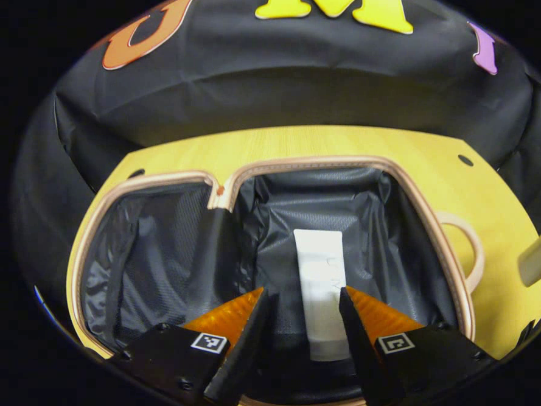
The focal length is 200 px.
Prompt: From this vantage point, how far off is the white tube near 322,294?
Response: 0.172 m.

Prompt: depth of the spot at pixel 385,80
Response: 0.289 m.

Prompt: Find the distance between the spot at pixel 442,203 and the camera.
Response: 0.238 m.

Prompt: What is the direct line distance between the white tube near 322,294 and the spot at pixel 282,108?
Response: 0.408 m.

